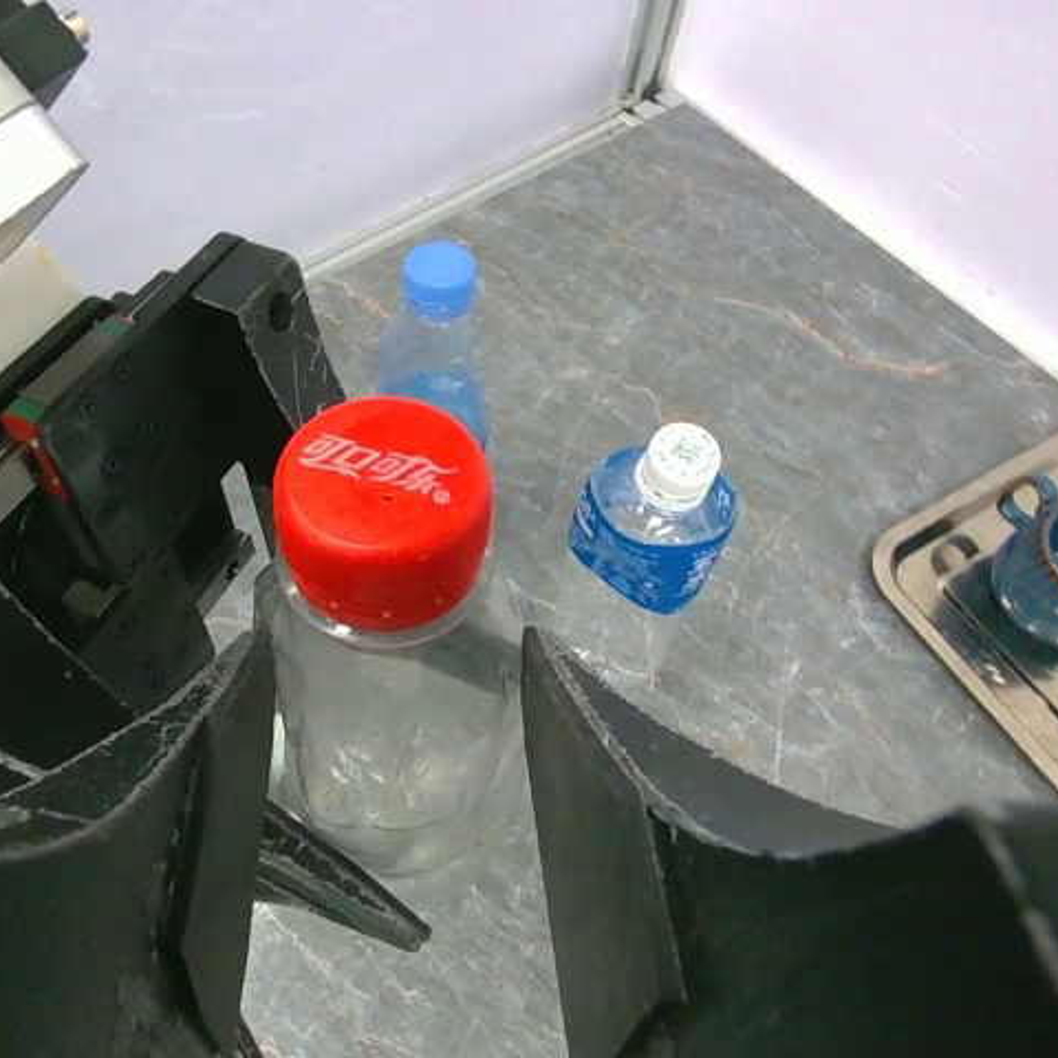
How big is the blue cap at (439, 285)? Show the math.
Physical size ~ 3.4 cm
Endpoints: (439, 241), (439, 318)
Apparent size = 318 - 241 = 77 px
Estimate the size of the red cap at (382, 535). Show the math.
Physical size ~ 3.2 cm
Endpoints: (382, 397), (382, 629)
Apparent size = 629 - 397 = 232 px
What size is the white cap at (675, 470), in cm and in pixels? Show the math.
Physical size ~ 3.4 cm
Endpoints: (662, 499), (698, 426)
Apparent size = sqrt((698 - 662)**2 + (499 - 426)**2) = 81 px
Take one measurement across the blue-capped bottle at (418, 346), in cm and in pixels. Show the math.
Physical size ~ 4.7 cm
Endpoints: (379, 350), (473, 342)
Apparent size = sqrt((473 - 379)**2 + (350 - 342)**2) = 94 px
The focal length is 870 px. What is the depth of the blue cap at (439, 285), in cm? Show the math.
Depth = focal length * physical size / apparent size = 870 * 3.4 / 77 = 38.4 cm
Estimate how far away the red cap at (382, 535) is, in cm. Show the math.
Depth = focal length * physical size / apparent size = 870 * 3.2 / 232 = 12.0 cm
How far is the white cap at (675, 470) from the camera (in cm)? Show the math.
Depth = focal length * physical size / apparent size = 870 * 3.4 / 81 = 36.5 cm
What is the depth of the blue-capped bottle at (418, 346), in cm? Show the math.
Depth = focal length * physical size / apparent size = 870 * 4.7 / 94 = 43.5 cm
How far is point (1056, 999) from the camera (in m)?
0.032
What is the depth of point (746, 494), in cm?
58.7
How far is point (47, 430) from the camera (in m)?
0.145
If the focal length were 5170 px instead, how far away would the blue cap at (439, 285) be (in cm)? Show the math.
Depth = focal length * physical size / apparent size = 5170 * 3.4 / 77 = 228.3 cm
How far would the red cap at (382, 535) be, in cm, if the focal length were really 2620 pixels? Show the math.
Depth = focal length * physical size / apparent size = 2620 * 3.2 / 232 = 36.1 cm
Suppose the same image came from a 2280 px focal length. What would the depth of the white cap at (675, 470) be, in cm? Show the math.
Depth = focal length * physical size / apparent size = 2280 * 3.4 / 81 = 95.7 cm
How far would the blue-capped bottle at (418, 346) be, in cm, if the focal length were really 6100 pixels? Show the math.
Depth = focal length * physical size / apparent size = 6100 * 4.7 / 94 = 305.0 cm
